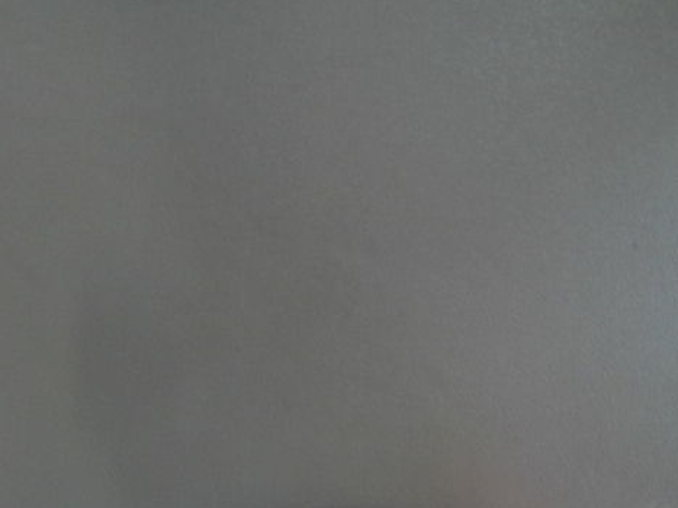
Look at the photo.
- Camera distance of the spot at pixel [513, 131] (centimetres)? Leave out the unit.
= 17.0
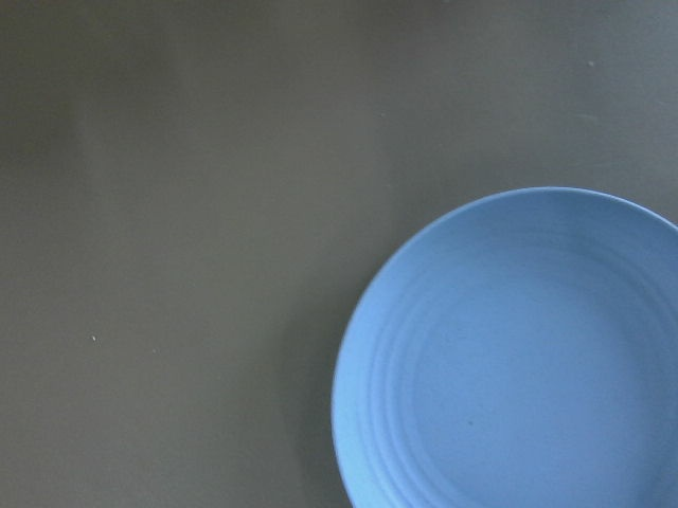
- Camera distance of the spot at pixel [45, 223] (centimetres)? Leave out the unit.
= 27.4
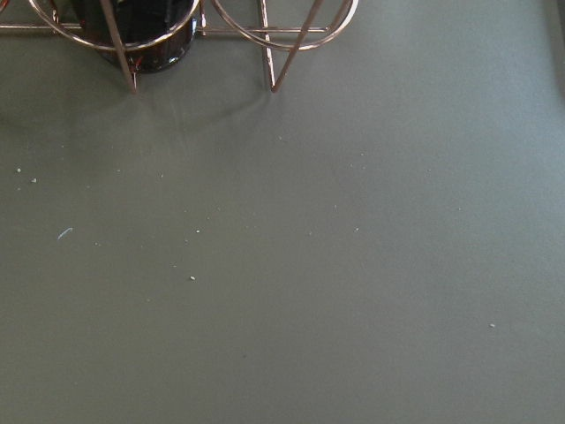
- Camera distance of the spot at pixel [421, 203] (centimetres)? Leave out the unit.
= 29.7
